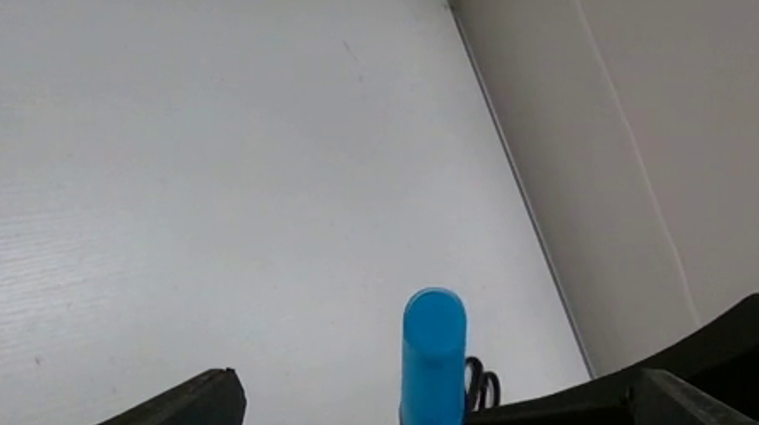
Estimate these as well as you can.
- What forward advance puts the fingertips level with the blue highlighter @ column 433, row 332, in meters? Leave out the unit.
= 0.011
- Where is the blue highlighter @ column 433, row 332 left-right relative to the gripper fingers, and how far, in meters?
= 0.001 to the left
